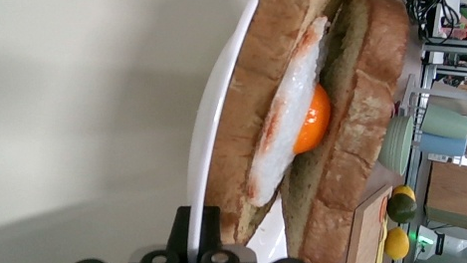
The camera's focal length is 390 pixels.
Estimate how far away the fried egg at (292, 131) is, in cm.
17.0
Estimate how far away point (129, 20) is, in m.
0.180
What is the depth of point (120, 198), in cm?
19.0
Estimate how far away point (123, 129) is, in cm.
18.6
